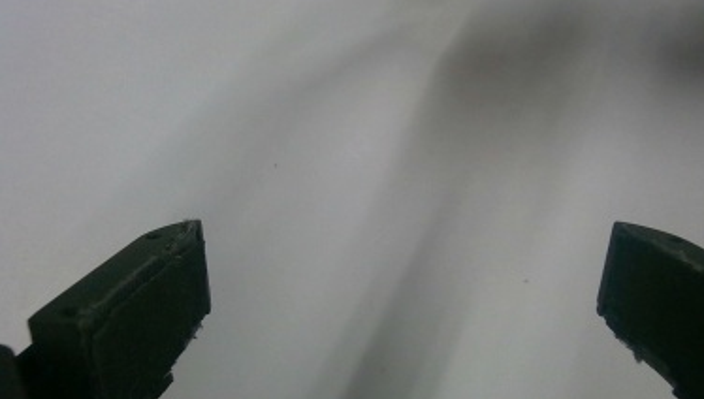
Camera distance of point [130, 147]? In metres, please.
0.202
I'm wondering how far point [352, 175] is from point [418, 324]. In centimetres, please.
7.6
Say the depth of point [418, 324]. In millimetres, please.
166
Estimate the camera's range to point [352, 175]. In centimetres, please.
19.9
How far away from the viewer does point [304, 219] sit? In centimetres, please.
18.7
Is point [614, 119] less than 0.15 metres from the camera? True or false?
False.
